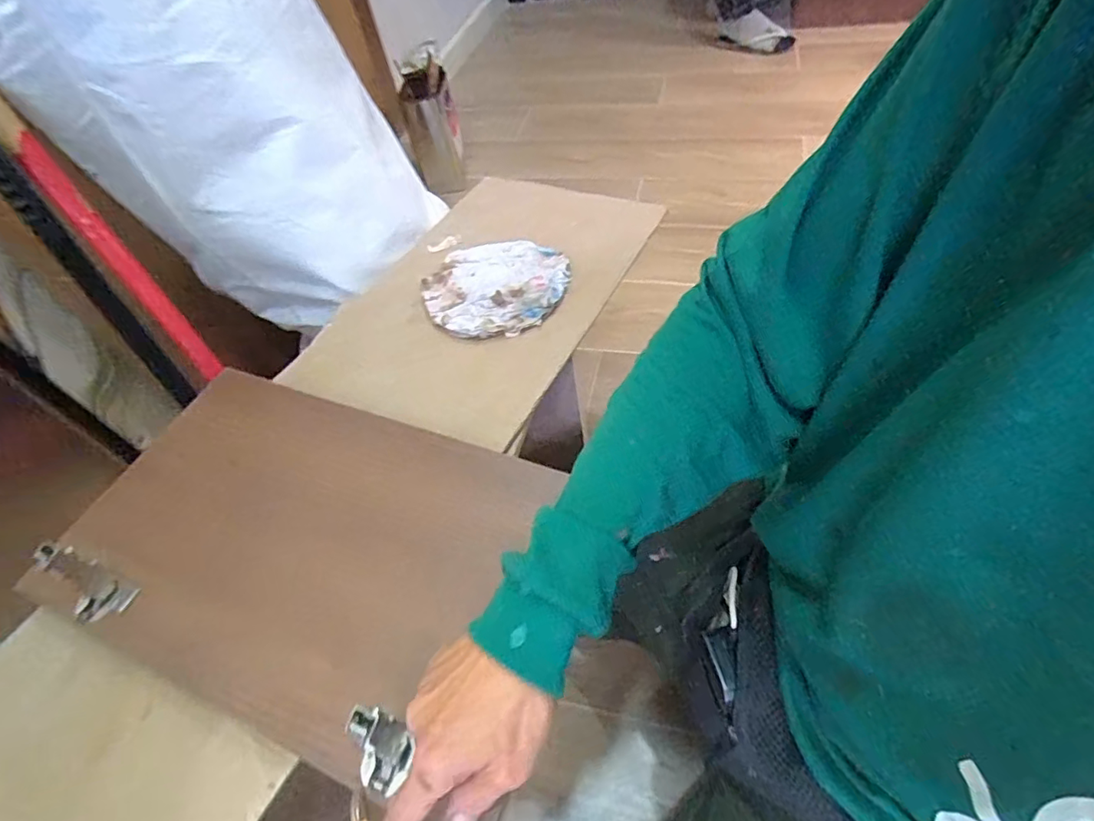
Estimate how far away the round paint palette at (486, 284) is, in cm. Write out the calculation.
Edge pixels: (421, 296), (571, 280)
Actual size ≈ 18.3 cm
Size in the image = √((571 − 421)² + (296 − 280)²) = 151 px
Focal length ≈ 550 px
Depth = focal length × actual size ÷ size in the image = 550 × 18.3 ÷ 151 = 66.7 cm
